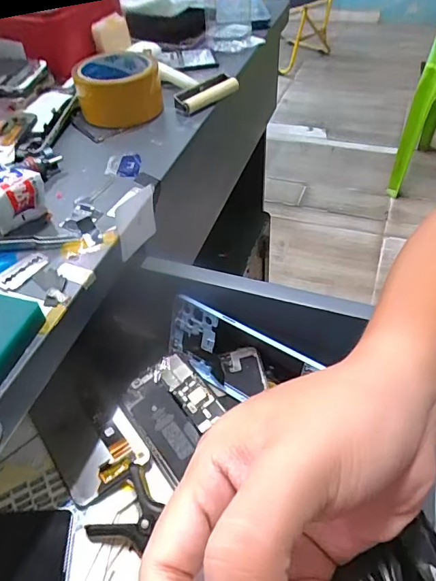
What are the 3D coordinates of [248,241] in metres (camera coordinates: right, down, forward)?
(0.079, -0.127, 1.143)

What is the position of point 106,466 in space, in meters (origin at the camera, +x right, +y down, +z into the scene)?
(-0.097, 0.153, 0.381)

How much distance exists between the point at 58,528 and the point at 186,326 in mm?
199

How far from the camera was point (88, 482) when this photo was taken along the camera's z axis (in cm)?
37.1

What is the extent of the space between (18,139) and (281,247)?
1100mm

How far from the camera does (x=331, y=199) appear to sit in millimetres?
1628

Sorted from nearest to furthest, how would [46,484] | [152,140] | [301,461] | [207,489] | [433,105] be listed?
[301,461], [207,489], [46,484], [152,140], [433,105]

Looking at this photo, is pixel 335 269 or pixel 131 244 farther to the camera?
pixel 335 269

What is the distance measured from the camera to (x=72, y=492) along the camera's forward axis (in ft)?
1.205

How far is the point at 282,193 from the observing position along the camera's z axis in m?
1.667

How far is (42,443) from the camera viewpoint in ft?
1.313

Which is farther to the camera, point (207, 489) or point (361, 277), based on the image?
point (361, 277)

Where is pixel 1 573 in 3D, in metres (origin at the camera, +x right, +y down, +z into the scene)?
(-0.160, 0.209, 0.323)

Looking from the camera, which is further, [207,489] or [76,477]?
[76,477]

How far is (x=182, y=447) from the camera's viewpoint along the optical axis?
0.389 metres

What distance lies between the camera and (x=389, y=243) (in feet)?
4.650

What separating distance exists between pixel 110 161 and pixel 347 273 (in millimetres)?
1057

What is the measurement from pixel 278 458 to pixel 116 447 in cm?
28.7

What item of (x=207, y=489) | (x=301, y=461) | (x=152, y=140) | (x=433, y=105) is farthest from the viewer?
(x=433, y=105)

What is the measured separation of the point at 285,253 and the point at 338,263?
6.77 inches

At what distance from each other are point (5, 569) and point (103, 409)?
141mm

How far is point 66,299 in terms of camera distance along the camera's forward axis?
1.050 feet

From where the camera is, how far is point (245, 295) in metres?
0.392
